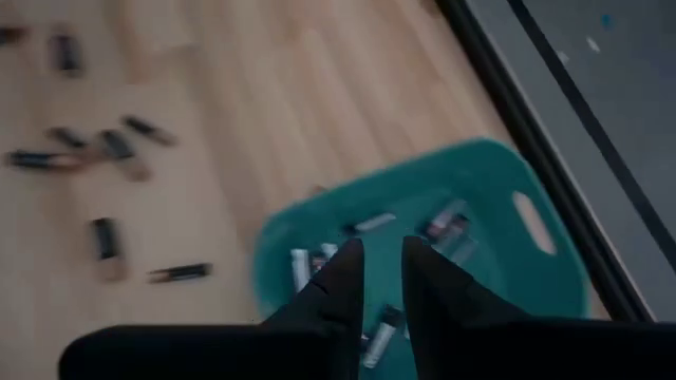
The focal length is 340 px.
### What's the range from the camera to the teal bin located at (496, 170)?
0.259 meters

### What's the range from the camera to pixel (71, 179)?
0.279 meters

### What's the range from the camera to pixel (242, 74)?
0.320 meters

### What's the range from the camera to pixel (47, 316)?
0.253 meters

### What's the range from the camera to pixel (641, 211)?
1.259 meters

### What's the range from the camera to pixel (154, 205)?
0.282 meters

